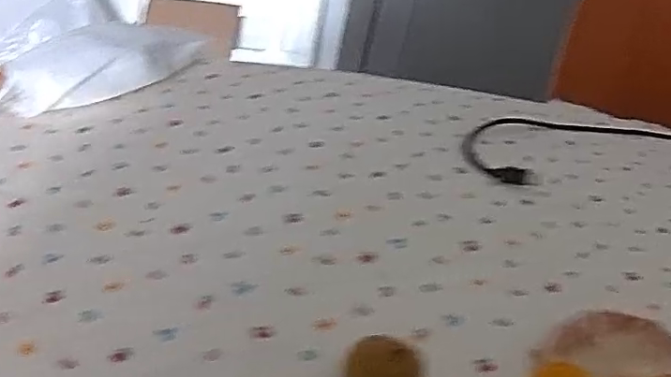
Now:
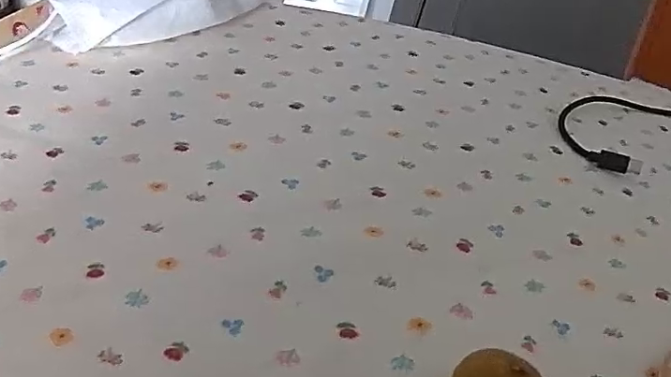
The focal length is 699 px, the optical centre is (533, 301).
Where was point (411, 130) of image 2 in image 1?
[327, 163]
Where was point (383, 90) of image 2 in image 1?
[303, 129]
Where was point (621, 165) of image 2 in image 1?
[522, 178]
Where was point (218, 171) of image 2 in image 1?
[156, 210]
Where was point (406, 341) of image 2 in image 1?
[312, 338]
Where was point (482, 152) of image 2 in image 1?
[391, 177]
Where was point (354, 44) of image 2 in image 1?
[278, 90]
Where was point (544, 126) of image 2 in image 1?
[451, 150]
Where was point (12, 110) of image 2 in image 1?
out of view
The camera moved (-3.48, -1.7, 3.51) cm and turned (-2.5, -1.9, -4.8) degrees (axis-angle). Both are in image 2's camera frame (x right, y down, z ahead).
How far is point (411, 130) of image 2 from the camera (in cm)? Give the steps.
In image 1: (327, 163)
Lens distortion: too large to triangulate
Estimated depth ≈ 33.8 cm
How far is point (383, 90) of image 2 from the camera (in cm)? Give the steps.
In image 1: (303, 129)
Lens distortion: too large to triangulate
Estimated depth ≈ 36.3 cm
